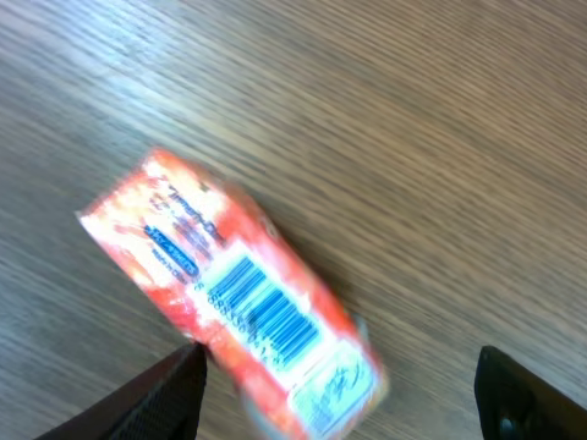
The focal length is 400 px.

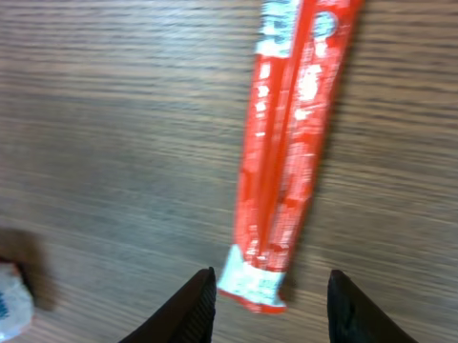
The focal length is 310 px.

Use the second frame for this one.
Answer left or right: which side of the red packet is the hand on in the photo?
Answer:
left
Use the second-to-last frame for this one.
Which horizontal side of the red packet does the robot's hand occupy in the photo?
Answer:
right
